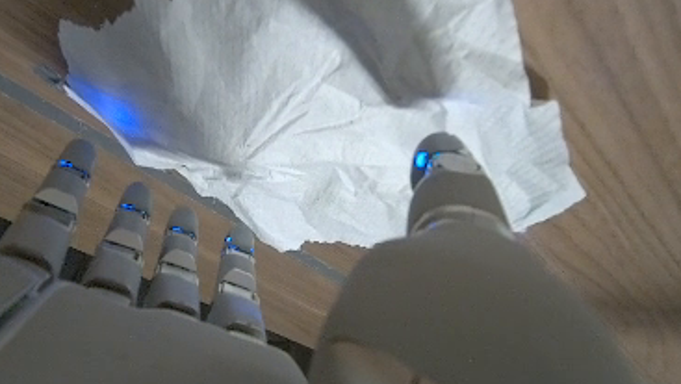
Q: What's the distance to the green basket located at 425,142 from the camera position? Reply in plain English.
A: The camera can't see the green basket from here.
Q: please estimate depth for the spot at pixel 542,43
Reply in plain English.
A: The spot at pixel 542,43 appears at a camera distance of 14.6 cm.
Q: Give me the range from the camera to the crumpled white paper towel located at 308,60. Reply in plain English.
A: The crumpled white paper towel located at 308,60 lies at roughly 15.7 cm from the camera.
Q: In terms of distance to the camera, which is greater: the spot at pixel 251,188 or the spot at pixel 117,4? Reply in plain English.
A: Seen from the camera, of the spot at pixel 251,188 and the spot at pixel 117,4 the further one is the spot at pixel 251,188.
